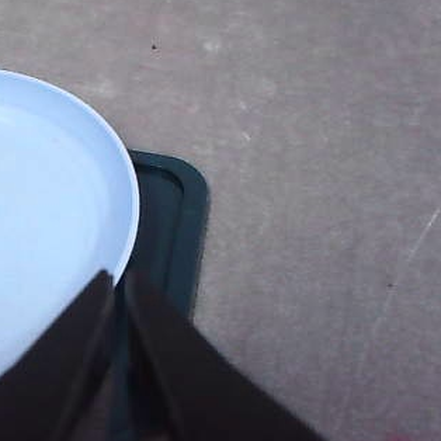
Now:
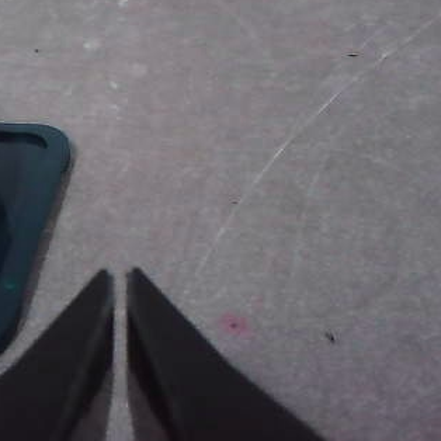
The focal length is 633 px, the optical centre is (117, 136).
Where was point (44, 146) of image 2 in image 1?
[180, 188]
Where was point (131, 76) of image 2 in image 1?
[260, 95]
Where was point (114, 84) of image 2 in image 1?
[243, 105]
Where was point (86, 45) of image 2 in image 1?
[207, 46]
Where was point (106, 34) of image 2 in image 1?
[227, 32]
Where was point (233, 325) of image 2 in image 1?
out of view
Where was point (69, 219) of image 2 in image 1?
[213, 285]
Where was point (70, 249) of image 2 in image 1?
[218, 325]
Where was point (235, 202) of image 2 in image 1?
[389, 284]
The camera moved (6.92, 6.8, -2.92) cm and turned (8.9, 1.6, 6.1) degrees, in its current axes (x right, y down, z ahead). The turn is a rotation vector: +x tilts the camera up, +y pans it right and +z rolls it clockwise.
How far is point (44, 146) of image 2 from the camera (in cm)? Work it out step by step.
Match in image 1: (180, 188)
Lens distortion: small
Without the rotation = (180, 188) rotated by (-8.9, -1.6, -6.1) degrees = (174, 282)
Shift in y = 282 - 146 = 136 px
Pixels from centre = 282 - 136 = 146 px
Depth = (focal length × move down - pixels from centre × move ahead) / shift = (633 × 6.8 - 146 × (-2.92)) / 136 = (4304.4 - (-426.32)) / 136 = 4730.72 / 136 = 34.8 cm
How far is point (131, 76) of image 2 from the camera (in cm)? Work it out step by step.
Match in image 1: (260, 95)
Lens distortion: small
Without the rotation = (260, 95) rotated by (-8.9, -1.6, -6.1) degrees = (242, 179)
Shift in x = 242 - 131 = 111 px
Pixels from centre = 242 - 117 = 125 px
Depth = (focal length × move right - pixels from centre × move ahead) / shift = (633 × 6.92 - 125 × (-2.92)) / 111 = (4380.36 - (-365)) / 111 = 4745.36 / 111 = 42.8 cm
